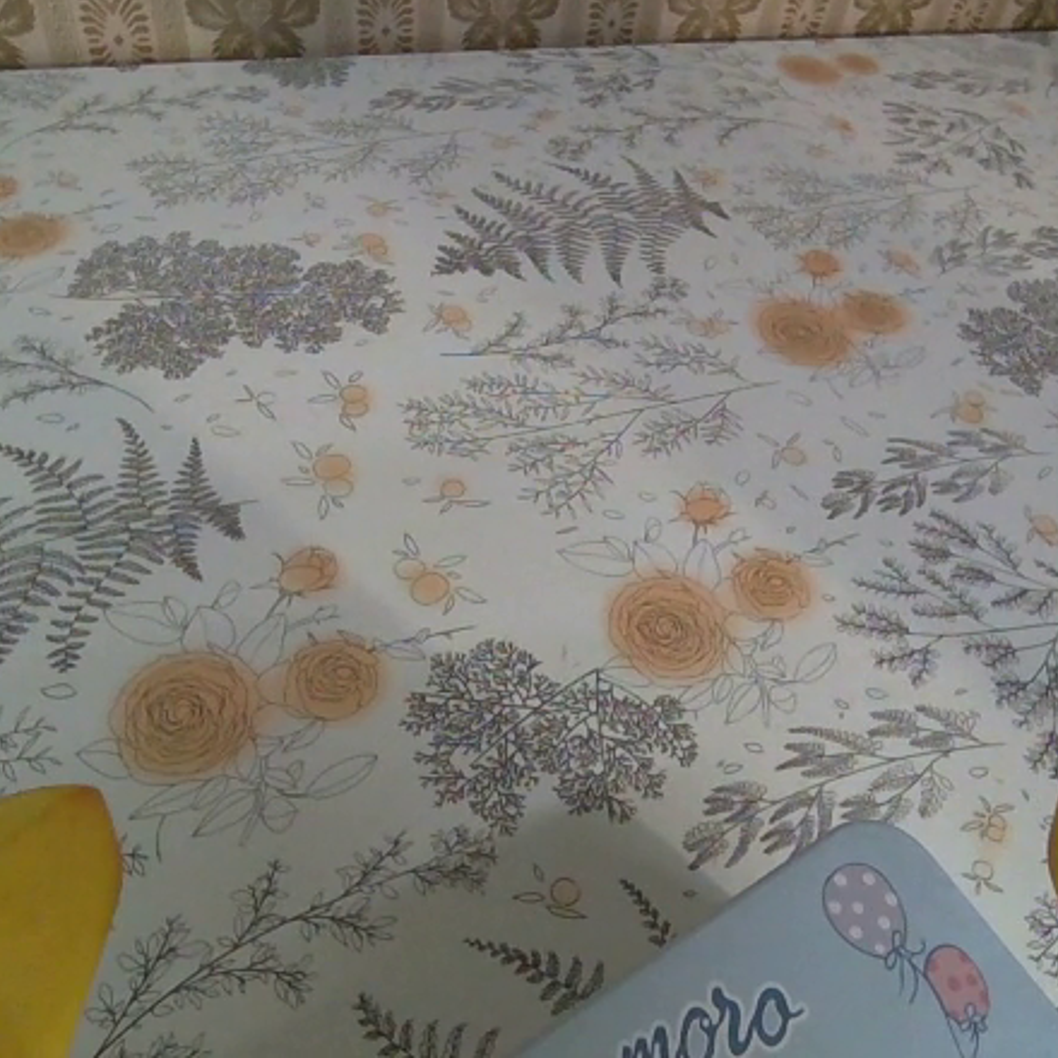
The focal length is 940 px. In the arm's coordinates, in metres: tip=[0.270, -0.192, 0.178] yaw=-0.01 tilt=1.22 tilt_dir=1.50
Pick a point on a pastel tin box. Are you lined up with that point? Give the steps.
Pastel tin box: pixel (852, 955)
Where the gripper would land if lowered straight down: below the picture
Gap right in the picture ≈ 0.063 m
Gap up in the picture ≈ 0.015 m
Picture right, in the arm's axes = (cos(yaw), sin(yaw)) = (cos(-0.01), sin(-0.01)) = (1.000, -0.010)
Picture up, in the arm's axes = (-sin(yaw), cos(yaw)) = (0.010, 1.000)
Move = gap right × picture right + gap up × picture up = 0.063 × (1.000, -0.010) + 0.015 × (0.010, 1.000) = (0.063, 0.014) m
New position = tip + move = (0.270, -0.192) + (0.063, 0.014) = (0.333, -0.178) m
Length of the move = √(0.063² + 0.014²) = 0.065 m
Lined up (within 0.02 m)? 0.065 ≥ 0.02, so no
